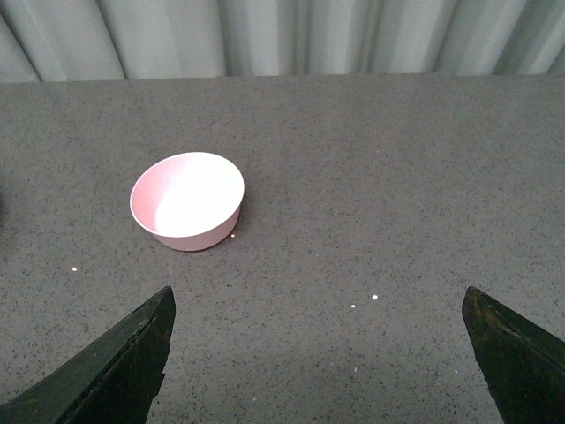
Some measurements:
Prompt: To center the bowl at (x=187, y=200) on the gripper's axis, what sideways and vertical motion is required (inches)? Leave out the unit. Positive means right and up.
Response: (-4.9, -5.0)

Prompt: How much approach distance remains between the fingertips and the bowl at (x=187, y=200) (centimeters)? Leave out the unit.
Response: 30.2

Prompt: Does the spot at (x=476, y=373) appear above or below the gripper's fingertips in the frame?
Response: below

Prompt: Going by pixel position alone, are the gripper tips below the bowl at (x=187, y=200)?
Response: yes

